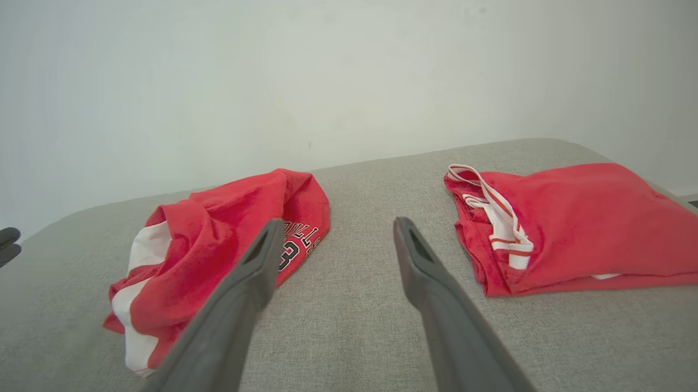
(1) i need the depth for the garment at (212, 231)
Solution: About 8.8 in from the camera.
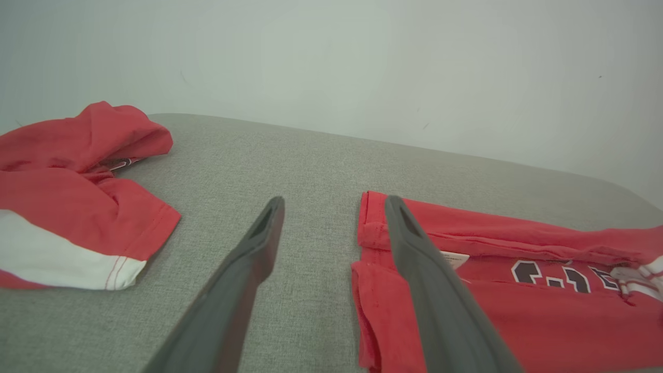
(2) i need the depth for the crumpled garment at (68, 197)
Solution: About 7.6 in from the camera.
